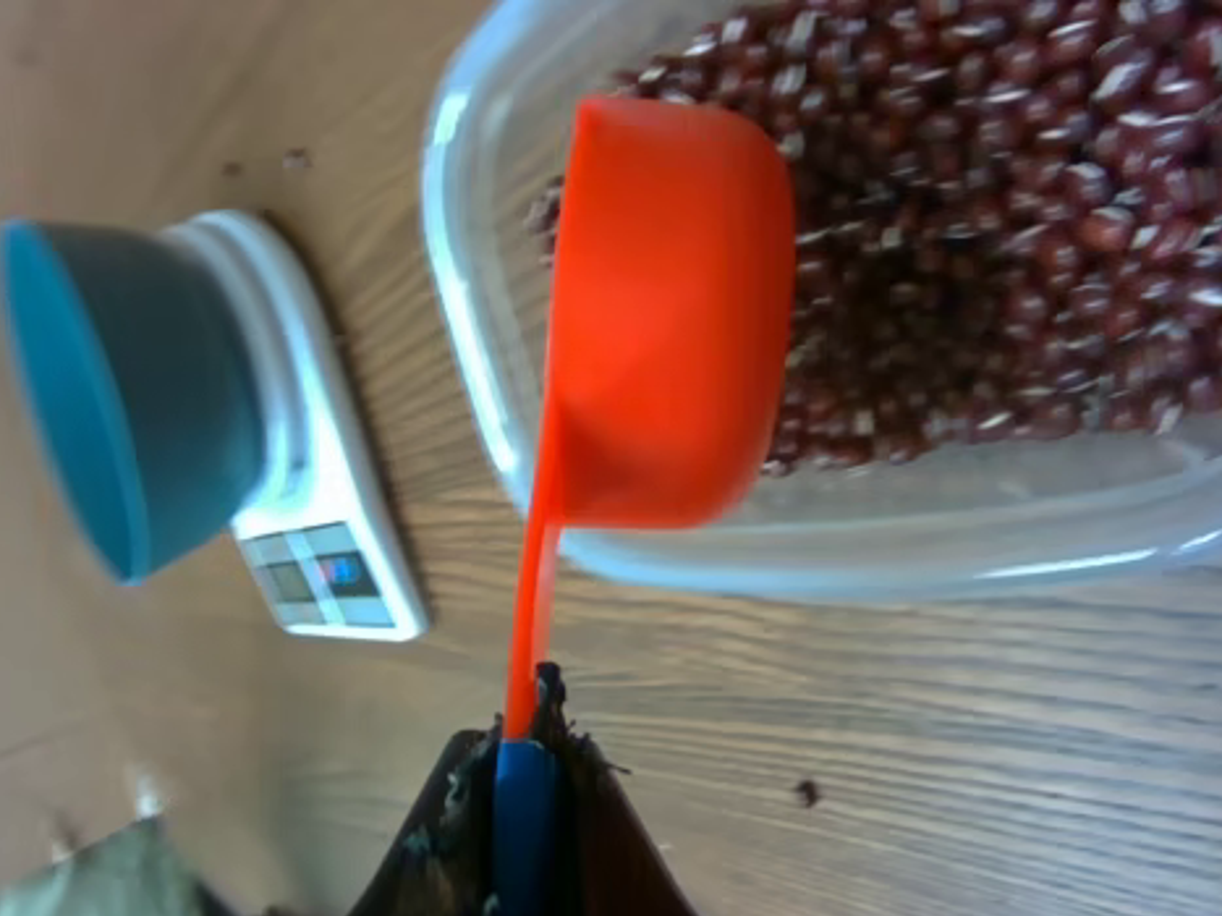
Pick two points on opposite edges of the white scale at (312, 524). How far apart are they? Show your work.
Physical span ≈ 21.5 cm
Edges: (209, 212), (351, 637)
Span in the image = √((351 - 209)² + (637 - 212)²) = 448 px
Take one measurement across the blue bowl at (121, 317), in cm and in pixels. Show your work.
Physical span ≈ 13.9 cm
Edges: (83, 225), (198, 546)
Span in the image = √((198 - 83)² + (546 - 225)²) = 341 px
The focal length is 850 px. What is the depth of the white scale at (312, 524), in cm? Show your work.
Depth = focal length · physical span / span in the image = 850 · 21.5 / 448 = 40.8 cm
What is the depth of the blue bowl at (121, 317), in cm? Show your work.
Depth = focal length · physical span / span in the image = 850 · 13.9 / 341 = 34.6 cm
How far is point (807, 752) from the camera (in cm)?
24.8
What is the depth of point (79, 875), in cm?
114.9
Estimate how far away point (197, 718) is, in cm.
77.4
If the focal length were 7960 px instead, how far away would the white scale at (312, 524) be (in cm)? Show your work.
Depth = focal length · physical span / span in the image = 7960 · 21.5 / 448 = 382.0 cm
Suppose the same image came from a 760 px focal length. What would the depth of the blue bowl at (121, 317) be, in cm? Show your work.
Depth = focal length · physical span / span in the image = 760 · 13.9 / 341 = 31.0 cm
